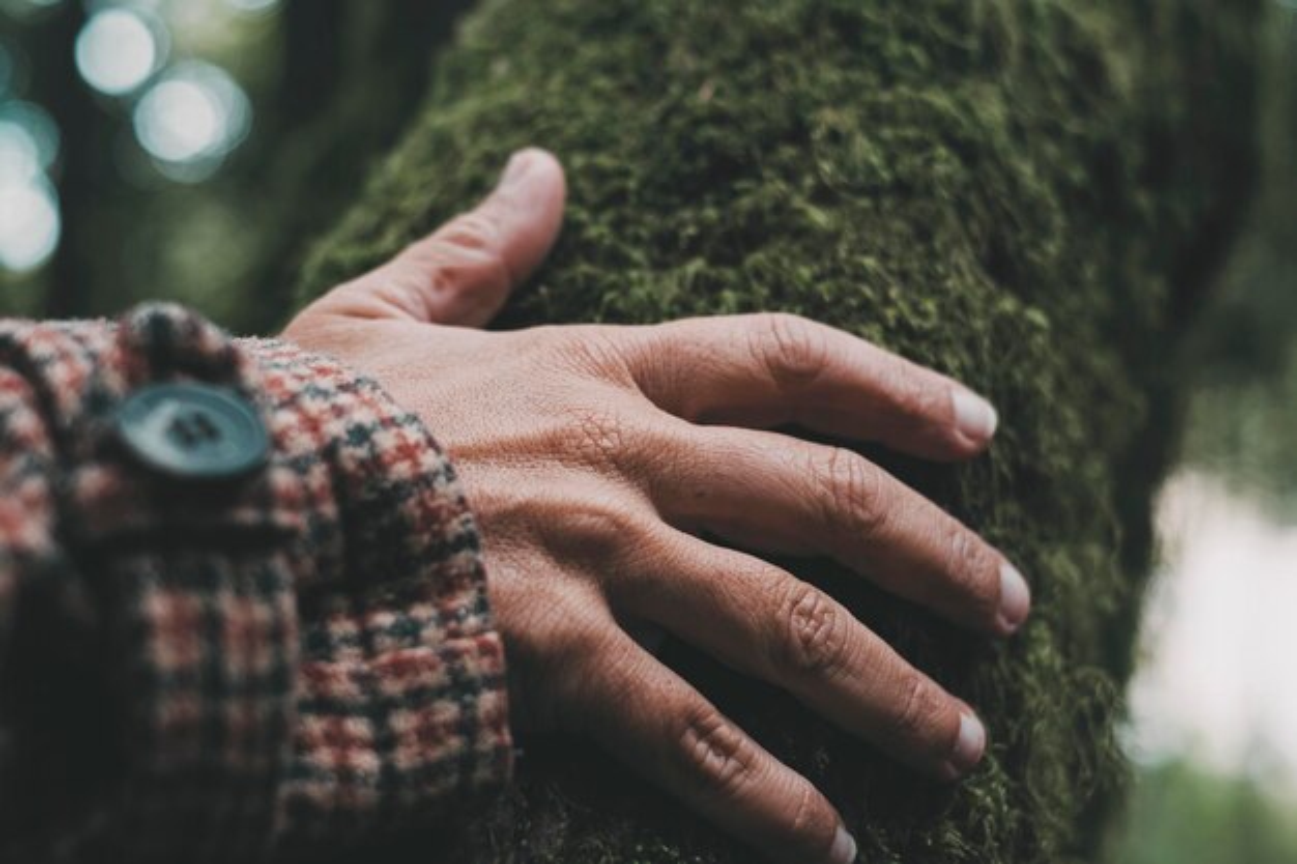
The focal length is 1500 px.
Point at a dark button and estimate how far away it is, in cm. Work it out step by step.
Location: (193, 432)
Endpoints: (117, 417), (268, 446)
Apparent size = √((268 - 117)² + (446 - 417)²) = 154 px
Real size ≈ 2.7 cm
Depth = focal length × real size / apparent size = 1500 × 2.7 / 154 = 26.3 cm
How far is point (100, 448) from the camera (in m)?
0.256
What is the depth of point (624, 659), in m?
0.319
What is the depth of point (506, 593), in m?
0.318
